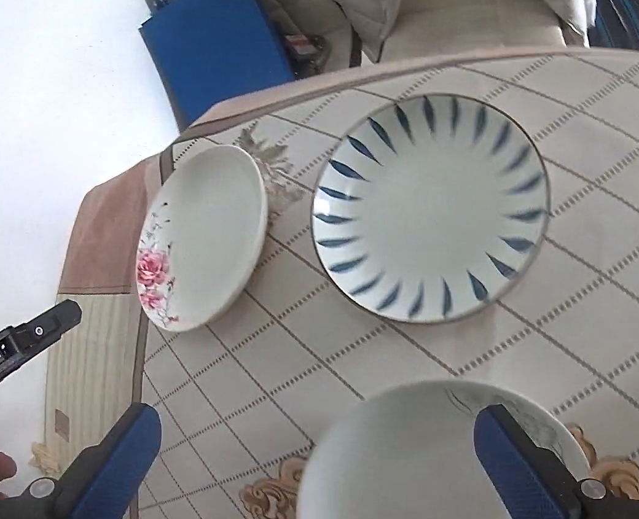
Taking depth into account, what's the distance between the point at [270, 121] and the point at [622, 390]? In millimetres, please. 424 millimetres
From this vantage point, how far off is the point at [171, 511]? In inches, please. 13.8 inches
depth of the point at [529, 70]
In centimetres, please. 26.8 centimetres
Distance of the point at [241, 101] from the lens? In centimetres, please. 45.6 centimetres
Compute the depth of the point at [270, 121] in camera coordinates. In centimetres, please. 41.8 centimetres
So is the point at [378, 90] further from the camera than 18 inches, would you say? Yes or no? no
